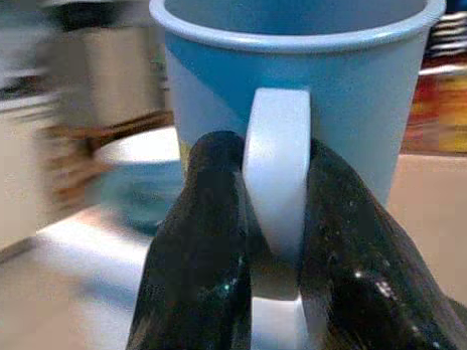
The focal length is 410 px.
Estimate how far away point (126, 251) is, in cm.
32.8
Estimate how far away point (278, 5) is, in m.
0.154
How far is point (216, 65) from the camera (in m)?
0.096
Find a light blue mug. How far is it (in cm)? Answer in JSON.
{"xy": [288, 53], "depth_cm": 8.7}
